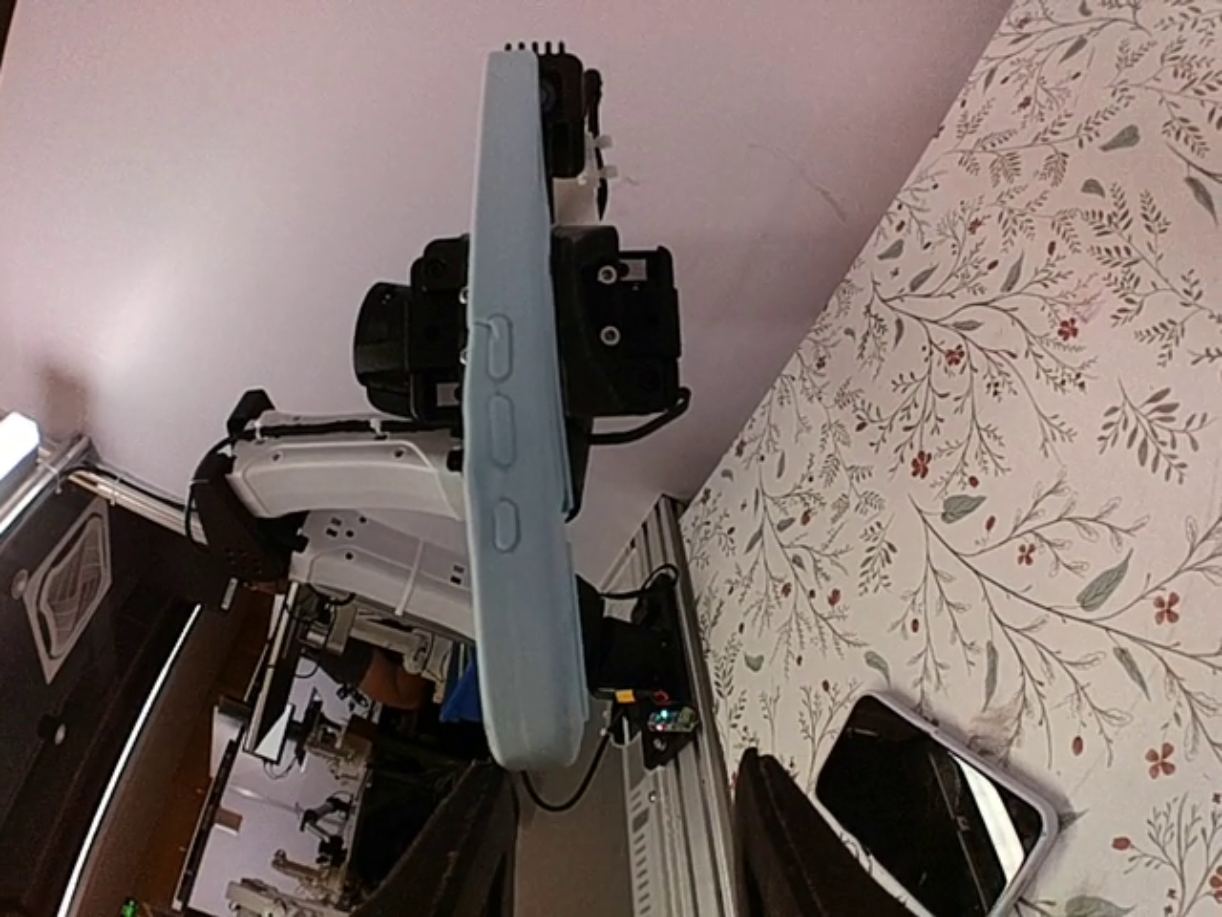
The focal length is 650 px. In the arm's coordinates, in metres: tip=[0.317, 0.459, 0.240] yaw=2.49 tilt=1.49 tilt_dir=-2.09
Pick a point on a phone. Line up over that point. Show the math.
Phone: at (961, 835)
Where the gripper would land: (623, 789)
Offset right in the picture: about -0.081 m (measured in the arm's xy plane; from this camera angle, the point appears right of the landing spot)
Offset up in the picture: about 0.047 m (measured in the arm's xy plane; from this camera angle, the point appears below the landing spot)
Picture right, in the arm's axes = (cos(yaw), sin(yaw)) = (cos(2.49), sin(2.49)) = (-0.795, 0.606)
Picture up, in the arm's axes = (-sin(yaw), cos(yaw)) = (-0.606, -0.795)
Move = offset right * picture right + offset up * picture up = -0.081 * (-0.795, 0.606) + 0.047 * (-0.606, -0.795) = (0.036, -0.086) m
Goal = tip + move = (0.317, 0.459) + (0.036, -0.086) = (0.353, 0.373) m
Distance to move = sqrt(0.036^2 + (-0.086)^2) = 0.093 m
Lined up before moving (within 0.02 m)? 0.093 >= 0.02, so no
